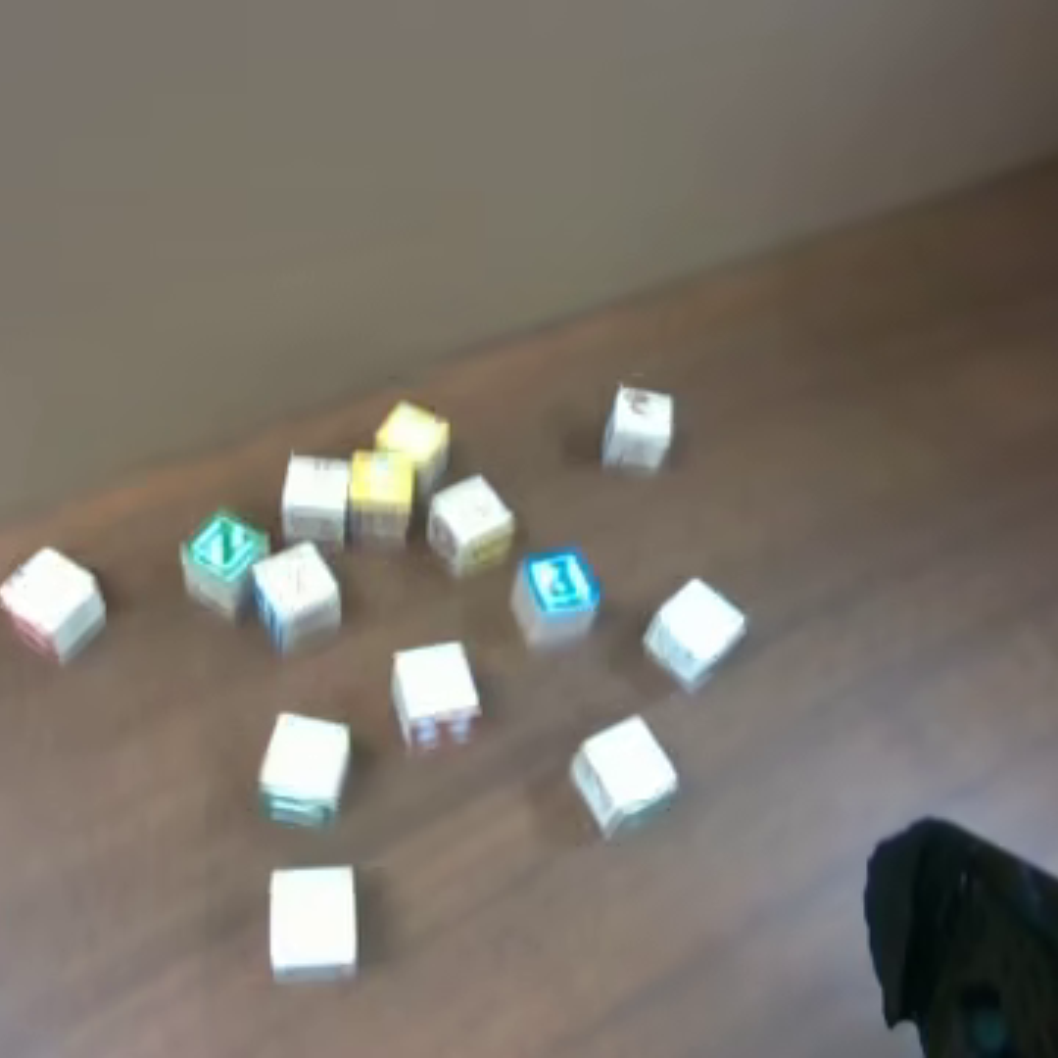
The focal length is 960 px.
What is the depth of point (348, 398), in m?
0.540
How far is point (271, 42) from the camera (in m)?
0.363
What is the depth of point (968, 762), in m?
0.433
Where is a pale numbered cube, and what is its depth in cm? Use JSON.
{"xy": [307, 750], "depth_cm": 38.3}
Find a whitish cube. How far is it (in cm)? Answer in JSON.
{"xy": [312, 891], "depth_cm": 35.1}
